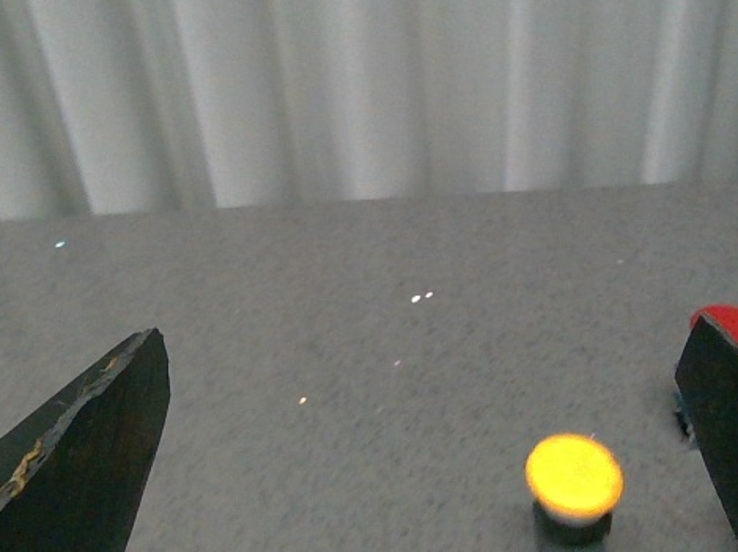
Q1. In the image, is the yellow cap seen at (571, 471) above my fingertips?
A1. no

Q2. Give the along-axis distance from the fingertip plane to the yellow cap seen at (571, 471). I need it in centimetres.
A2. 9.3 cm

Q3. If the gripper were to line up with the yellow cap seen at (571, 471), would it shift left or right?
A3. right

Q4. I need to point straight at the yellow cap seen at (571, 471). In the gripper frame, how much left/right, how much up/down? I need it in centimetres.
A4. 8.0 cm right / 15.7 cm down

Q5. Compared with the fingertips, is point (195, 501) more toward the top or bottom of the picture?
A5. bottom

